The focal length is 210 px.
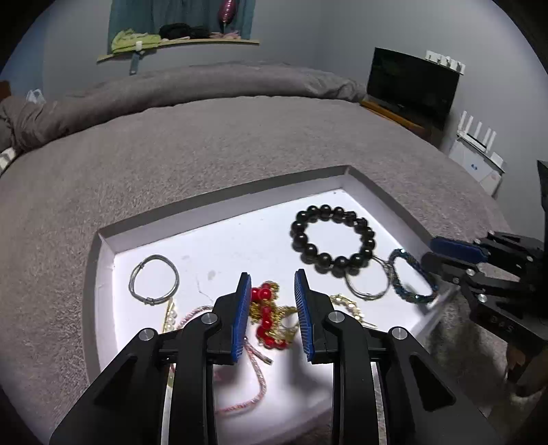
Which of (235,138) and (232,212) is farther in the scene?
(235,138)

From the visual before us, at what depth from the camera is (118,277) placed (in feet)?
0.483

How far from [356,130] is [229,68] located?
0.515 metres

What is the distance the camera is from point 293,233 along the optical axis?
19.6 cm

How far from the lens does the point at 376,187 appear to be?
0.715 ft

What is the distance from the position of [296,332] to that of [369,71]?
2.087m

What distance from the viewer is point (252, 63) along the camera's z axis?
0.904 m

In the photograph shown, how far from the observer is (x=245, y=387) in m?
0.105

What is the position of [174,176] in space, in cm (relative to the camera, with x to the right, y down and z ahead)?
(-13.5, -6.7, 25.9)

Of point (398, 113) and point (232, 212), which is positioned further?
point (398, 113)

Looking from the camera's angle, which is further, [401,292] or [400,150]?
[400,150]

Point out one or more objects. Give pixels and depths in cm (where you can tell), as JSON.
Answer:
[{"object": "black bead bracelet", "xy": [332, 236]}, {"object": "white tray", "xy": [103, 260], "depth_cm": 14.1}, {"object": "pink cord", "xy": [262, 387]}, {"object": "silver wire ring", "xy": [366, 284]}, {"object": "TV", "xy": [411, 82], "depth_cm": 94.9}]

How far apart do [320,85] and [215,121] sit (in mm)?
561

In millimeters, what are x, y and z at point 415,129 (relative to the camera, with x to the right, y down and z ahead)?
(896, -615, 1010)

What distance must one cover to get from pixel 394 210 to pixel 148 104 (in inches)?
27.66

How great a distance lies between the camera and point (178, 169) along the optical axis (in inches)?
10.72

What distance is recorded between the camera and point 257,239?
0.636ft

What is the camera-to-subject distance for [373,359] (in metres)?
0.061
